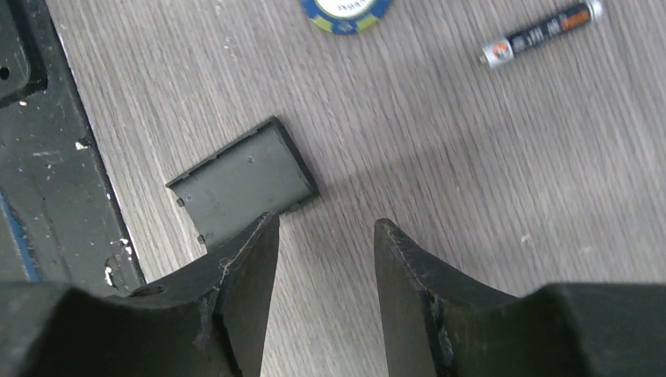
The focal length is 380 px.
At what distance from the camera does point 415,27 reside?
15.2 cm

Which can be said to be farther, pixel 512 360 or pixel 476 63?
pixel 476 63

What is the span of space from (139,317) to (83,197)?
0.18m

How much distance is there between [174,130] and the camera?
0.582ft

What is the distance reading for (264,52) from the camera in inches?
6.51

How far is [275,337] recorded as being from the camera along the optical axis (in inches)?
7.03

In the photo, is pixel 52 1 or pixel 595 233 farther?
pixel 52 1

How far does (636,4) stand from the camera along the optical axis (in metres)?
0.14

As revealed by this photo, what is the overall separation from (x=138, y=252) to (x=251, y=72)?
0.345 feet

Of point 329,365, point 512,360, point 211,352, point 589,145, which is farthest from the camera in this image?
point 329,365

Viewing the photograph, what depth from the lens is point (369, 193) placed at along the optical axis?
0.534 feet

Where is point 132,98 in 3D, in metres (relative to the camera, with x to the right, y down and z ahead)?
(-0.096, -0.043, 0.180)

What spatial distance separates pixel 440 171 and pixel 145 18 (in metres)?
0.15

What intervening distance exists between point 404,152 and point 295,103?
0.05 m

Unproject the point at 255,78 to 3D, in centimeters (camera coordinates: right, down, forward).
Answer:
(-3.4, -4.9, 16.7)

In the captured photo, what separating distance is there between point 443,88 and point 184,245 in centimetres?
13.8

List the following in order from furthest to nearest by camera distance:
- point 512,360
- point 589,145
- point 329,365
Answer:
point 329,365, point 589,145, point 512,360

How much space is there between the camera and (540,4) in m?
0.14

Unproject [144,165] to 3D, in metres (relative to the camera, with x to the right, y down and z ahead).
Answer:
(-0.091, -0.011, 0.182)

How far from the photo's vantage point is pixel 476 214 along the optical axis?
0.509ft

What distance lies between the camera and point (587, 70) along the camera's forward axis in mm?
142

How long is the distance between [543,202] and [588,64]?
55mm

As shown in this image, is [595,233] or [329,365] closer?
[595,233]
